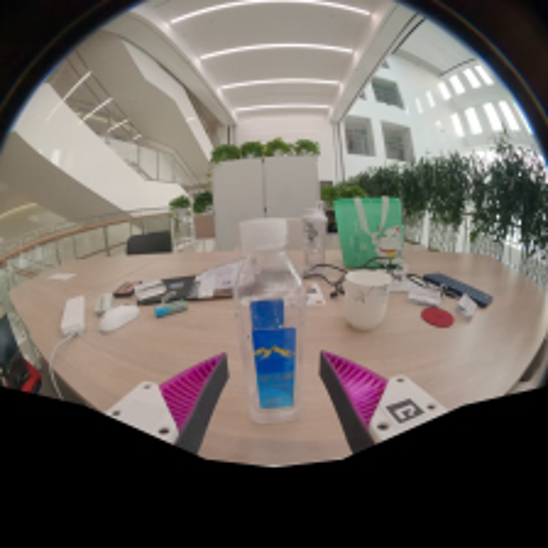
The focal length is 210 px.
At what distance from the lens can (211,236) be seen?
3201mm

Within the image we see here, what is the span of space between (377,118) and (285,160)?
5252 mm

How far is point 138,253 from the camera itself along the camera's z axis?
1462 mm

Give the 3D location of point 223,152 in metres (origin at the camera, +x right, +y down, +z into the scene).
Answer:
(-0.771, -1.794, 2.774)

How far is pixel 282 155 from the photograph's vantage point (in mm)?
2825

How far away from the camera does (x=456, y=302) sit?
0.42 m

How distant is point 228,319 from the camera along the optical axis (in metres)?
0.43

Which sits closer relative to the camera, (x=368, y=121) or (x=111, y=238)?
(x=111, y=238)

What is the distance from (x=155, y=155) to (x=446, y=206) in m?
6.08

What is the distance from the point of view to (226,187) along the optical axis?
2.89 meters

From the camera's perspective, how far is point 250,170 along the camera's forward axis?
2.81 m

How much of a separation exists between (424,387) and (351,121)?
824.2cm

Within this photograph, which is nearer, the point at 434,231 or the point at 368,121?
the point at 434,231

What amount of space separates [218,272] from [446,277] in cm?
80.1

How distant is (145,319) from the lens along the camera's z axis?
41.8cm

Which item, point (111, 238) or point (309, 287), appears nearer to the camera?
point (309, 287)

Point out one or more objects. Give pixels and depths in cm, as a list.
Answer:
- white cup (368,299): 33.5 cm
- tabletop (148,355): 29.6 cm

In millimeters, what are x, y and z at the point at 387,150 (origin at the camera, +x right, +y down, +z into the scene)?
(3596, -3915, 5282)
